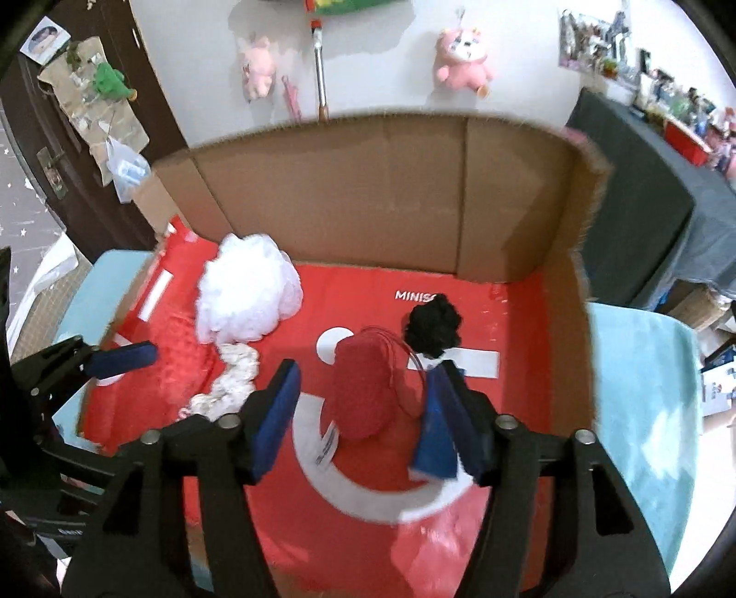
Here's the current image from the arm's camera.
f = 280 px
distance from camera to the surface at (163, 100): 936 mm
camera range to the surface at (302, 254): 261 mm
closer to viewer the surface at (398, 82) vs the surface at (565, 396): the surface at (565, 396)
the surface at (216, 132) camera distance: 1125 mm
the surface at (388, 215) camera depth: 197 mm
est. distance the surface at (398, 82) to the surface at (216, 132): 934 mm
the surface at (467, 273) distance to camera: 220 mm
